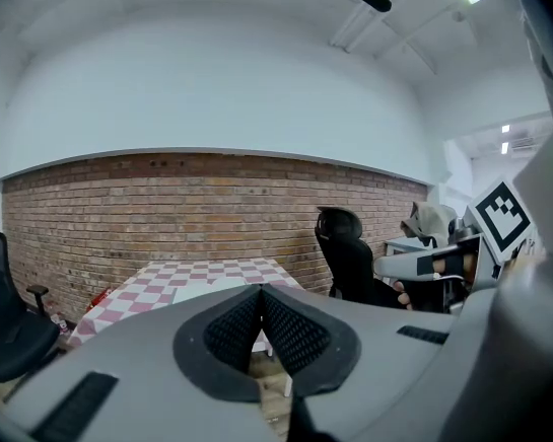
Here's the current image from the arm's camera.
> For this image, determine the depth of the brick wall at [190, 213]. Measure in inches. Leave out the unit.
33.2
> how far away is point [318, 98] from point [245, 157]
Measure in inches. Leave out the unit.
28.5
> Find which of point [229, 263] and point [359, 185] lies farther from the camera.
point [359, 185]
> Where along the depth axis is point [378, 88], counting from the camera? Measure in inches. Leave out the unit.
46.7
